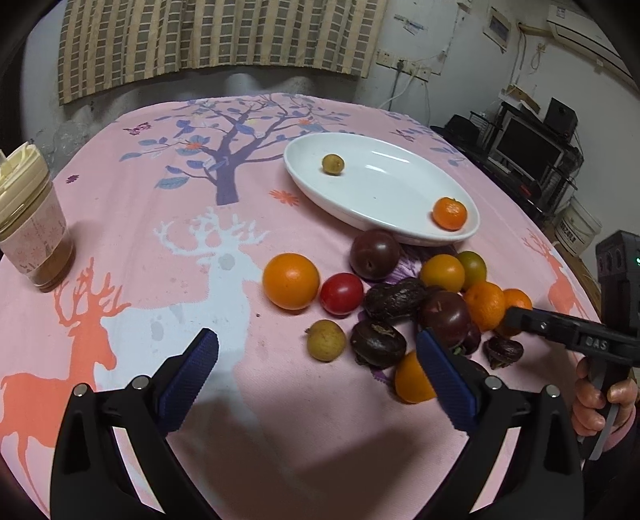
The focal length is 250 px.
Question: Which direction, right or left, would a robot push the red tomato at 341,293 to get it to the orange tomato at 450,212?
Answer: Right.

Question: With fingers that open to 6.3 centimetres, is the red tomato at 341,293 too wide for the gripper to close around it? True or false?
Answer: False.

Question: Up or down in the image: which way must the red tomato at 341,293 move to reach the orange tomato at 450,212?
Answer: Up.

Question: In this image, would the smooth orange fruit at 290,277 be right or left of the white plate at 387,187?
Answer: Left.

